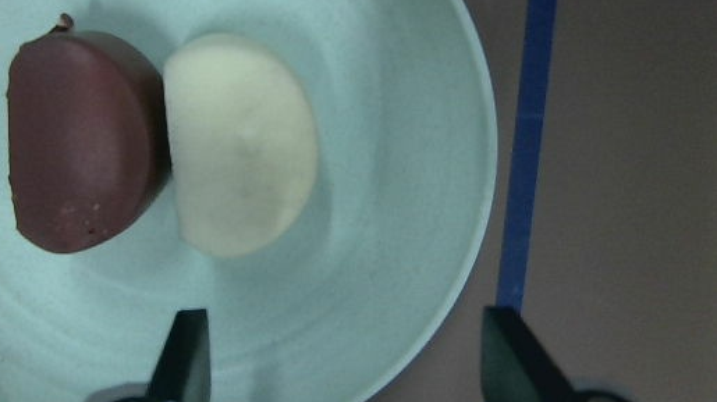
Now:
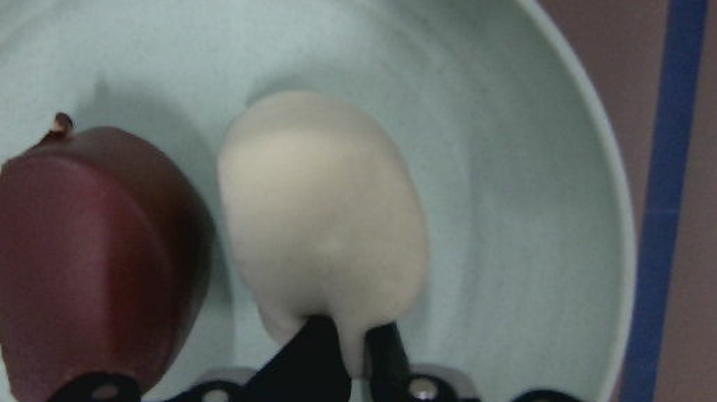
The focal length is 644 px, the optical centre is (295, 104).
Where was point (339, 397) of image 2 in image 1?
on the gripper
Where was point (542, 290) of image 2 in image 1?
[433, 171]
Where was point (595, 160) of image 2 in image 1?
[468, 63]
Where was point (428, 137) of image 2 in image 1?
[348, 51]
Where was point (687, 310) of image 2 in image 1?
[550, 198]
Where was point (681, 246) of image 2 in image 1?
[545, 146]
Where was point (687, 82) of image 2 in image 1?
[547, 15]
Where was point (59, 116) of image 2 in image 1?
[63, 15]
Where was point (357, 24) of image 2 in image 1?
out of view
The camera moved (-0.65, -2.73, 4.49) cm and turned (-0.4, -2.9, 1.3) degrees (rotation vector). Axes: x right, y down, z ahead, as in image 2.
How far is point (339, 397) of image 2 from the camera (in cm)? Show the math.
In image 1: it moves with the camera, so can't triangulate
Depth by eye: about 11.6 cm
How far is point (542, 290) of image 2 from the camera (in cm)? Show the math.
In image 1: (433, 171)
Lens distortion: small
With the camera's turn undone = (433, 171) rotated by (0.4, 2.9, -1.3) degrees = (469, 164)
Parallax in y = 164 - 290 = -126 px
Pixels from centre = 164 - 104 = 60 px
Depth = (focal length * move down - pixels from centre * move ahead) / parallax = (644 * (-2.73) - 60 * 4.49) / (-126) = (-1758.12 - 269.4) / (-126) = -2027.52 / (-126) = 16.1 cm
